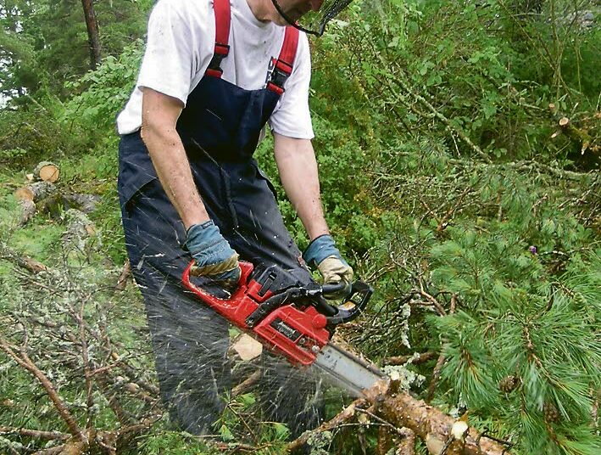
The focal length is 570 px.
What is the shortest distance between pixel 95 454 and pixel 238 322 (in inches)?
32.0

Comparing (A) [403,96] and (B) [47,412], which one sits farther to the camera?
(A) [403,96]

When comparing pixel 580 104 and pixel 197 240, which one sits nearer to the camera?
pixel 197 240

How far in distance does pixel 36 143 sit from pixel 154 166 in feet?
29.4

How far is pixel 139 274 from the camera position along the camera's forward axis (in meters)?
2.58

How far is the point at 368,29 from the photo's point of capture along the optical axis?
16.5 ft

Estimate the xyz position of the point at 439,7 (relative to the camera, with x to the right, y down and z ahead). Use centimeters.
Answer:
(145, -229, 593)

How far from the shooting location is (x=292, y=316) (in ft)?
7.17

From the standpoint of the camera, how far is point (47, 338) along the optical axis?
265cm

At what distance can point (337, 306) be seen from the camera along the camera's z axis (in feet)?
7.46

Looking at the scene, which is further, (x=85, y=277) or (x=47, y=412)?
(x=85, y=277)

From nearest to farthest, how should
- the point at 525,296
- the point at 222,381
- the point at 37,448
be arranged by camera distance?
the point at 525,296 < the point at 37,448 < the point at 222,381

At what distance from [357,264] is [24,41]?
1376 cm

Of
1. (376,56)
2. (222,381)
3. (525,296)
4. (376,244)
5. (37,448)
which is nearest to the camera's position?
(525,296)

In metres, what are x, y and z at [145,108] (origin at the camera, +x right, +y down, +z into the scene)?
(-0.60, -0.46, 2.20)

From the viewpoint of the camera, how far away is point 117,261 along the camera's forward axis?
14.5ft

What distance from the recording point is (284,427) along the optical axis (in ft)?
7.69

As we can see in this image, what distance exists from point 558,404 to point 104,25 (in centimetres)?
1595

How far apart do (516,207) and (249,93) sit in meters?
1.53

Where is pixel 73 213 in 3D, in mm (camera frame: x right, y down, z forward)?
(-1471, -91, 3684)

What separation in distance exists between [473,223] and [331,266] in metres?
0.95

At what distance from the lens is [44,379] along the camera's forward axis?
6.95ft

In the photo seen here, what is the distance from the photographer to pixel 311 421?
8.45ft
